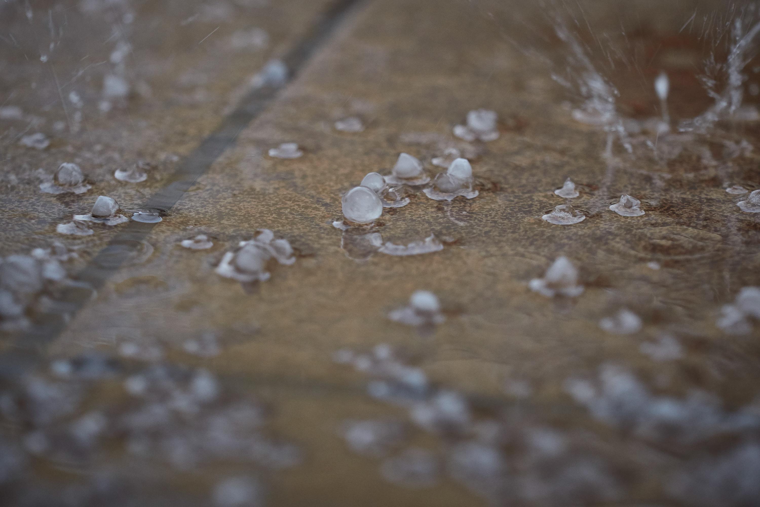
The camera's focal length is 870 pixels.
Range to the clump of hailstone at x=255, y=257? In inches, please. 8.6 inches
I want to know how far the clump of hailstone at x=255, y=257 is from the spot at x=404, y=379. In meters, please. 0.053 meters
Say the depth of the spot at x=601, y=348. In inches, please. 7.8 inches
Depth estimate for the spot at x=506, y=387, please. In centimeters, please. 19.1 centimeters
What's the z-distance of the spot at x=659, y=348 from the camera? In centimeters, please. 19.9 centimeters
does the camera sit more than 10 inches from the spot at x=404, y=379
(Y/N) N
